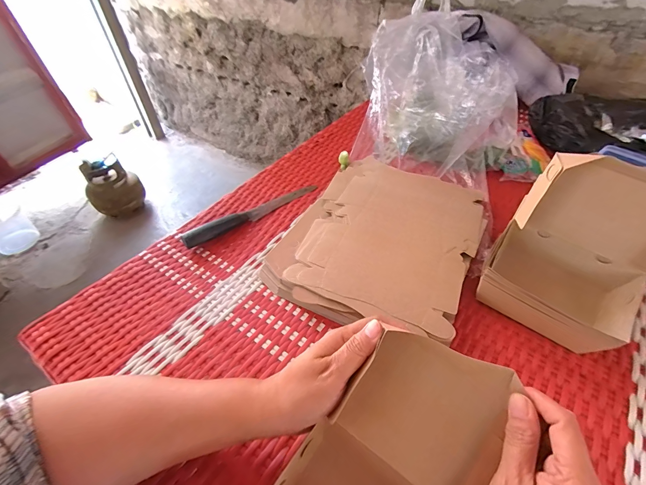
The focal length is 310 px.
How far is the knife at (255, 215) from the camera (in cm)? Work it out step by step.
Opposite edges: (182, 242), (316, 186)
Real size parallel to the image plane ≈ 24.5 cm
Apparent size = √((316 - 182)² + (242 - 186)²) = 145 px
Depth = focal length · real size / apparent size = 310 · 24.5 / 145 = 52.4 cm
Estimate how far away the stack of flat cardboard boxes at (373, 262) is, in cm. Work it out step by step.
Opposite edges: (267, 253), (457, 312)
Real size parallel to the image plane ≈ 30.7 cm
Apparent size = √((457 - 267)² + (312 - 253)²) = 199 px
Depth = focal length · real size / apparent size = 310 · 30.7 / 199 = 47.8 cm
